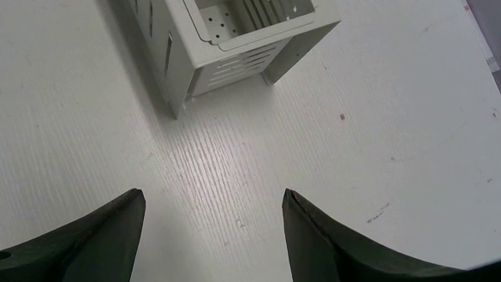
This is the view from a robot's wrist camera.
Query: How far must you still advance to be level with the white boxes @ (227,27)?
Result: 21.3 centimeters
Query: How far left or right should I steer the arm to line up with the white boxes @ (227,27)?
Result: 0.5 centimeters to the right
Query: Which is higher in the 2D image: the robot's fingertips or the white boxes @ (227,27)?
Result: the white boxes @ (227,27)
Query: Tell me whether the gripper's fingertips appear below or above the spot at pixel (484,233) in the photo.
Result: above
